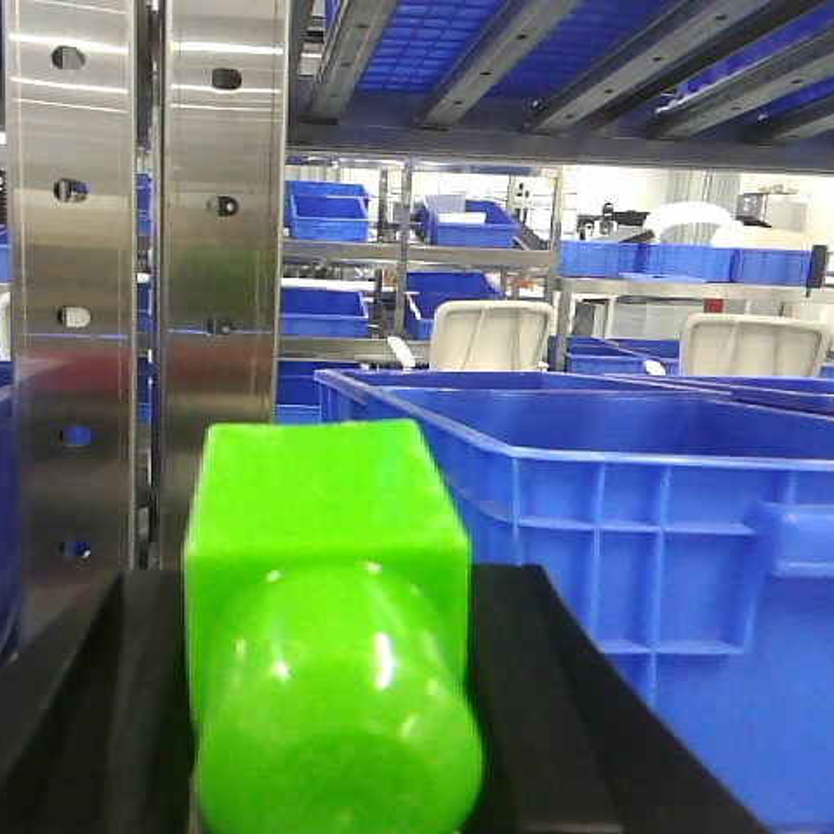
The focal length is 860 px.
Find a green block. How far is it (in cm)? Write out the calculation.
Position in the image: (327, 523)
Edges: (187, 632), (468, 625)
Size in the image = sqrt((468 - 187)**2 + (632 - 625)**2) = 281 px
Real size ~ 3.0 cm
Depth = focal length * real size / size in the image = 860 * 3.0 / 281 = 9.2 cm
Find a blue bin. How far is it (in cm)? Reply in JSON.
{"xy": [605, 523], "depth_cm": 31.5}
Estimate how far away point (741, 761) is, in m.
0.34
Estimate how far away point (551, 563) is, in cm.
32.0
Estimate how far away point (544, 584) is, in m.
0.10
